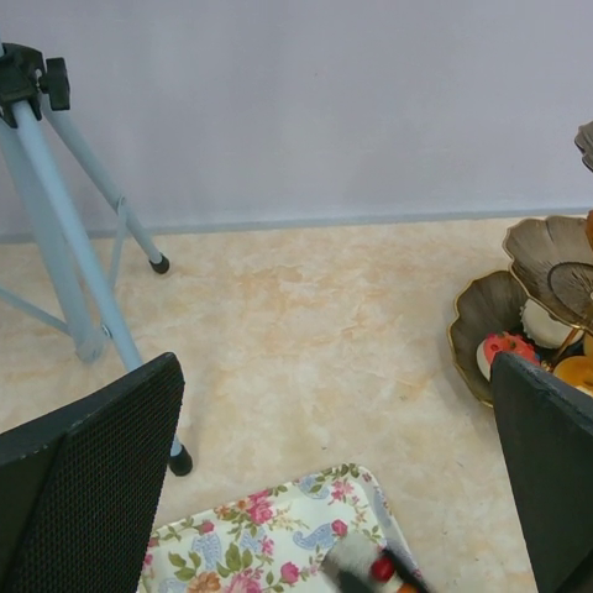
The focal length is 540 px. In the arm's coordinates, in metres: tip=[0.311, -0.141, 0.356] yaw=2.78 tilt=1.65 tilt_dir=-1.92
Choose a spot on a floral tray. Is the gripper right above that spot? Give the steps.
Floral tray: pixel (248, 546)
Going straight down, the gripper lands: below the image
Offset right in the image: about -0.024 m
Offset up in the image: about 0.067 m
Image right, in the arm's axes = (cos(yaw), sin(yaw)) = (cos(2.78), sin(2.78)) = (-0.935, 0.354)
Image up, in the arm's axes = (-sin(yaw), cos(yaw)) = (-0.354, -0.935)
Move = offset right * image right + offset up * image up = -0.024 * (-0.935, 0.354) + 0.067 * (-0.354, -0.935) = (-0.001, -0.071) m
Target = tip + move = (0.311, -0.141) + (-0.001, -0.071) = (0.310, -0.212) m
Length of the move = sqrt((-0.001)^2 + (-0.071)^2) = 0.071 m
Lined up (within 0.02 m)? 0.071 >= 0.02, so no
